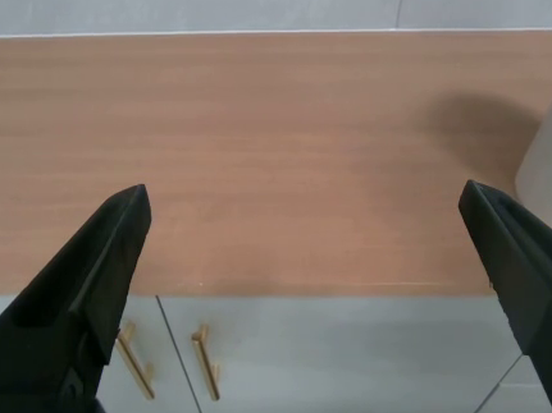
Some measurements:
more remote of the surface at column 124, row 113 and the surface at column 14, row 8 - the surface at column 14, row 8
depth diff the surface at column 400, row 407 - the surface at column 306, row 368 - 11.6 cm
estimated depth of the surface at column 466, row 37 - 79.3 cm
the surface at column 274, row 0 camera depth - 77.3 cm
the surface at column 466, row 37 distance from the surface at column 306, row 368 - 68.1 cm
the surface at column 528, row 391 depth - 57.9 cm
